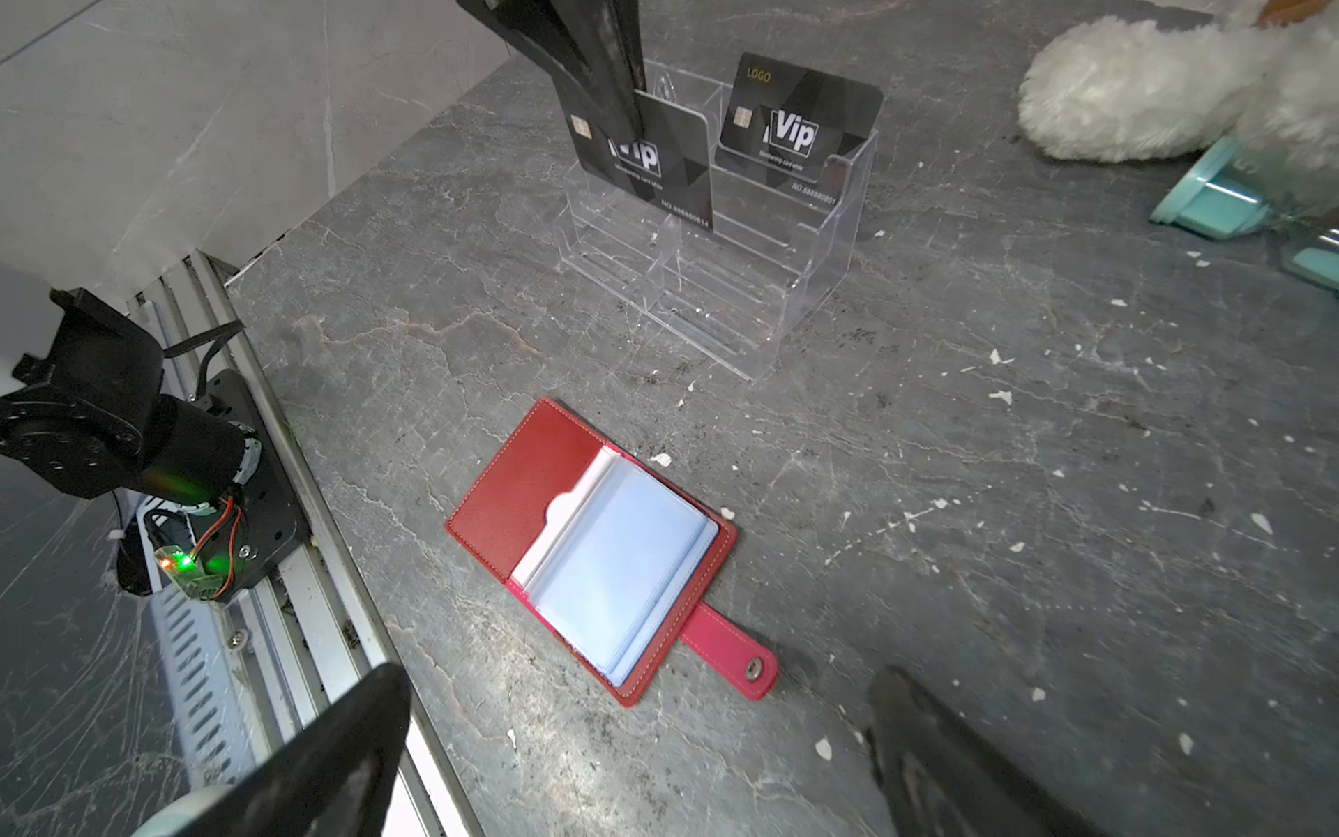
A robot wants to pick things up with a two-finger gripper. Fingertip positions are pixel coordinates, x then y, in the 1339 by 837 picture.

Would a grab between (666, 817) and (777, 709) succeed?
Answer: No

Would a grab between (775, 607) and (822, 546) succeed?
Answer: No

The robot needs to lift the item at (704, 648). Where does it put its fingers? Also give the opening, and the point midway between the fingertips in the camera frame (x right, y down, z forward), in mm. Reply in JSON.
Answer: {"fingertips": [[713, 699], [759, 615]], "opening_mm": 44, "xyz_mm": [48, 112, 236]}

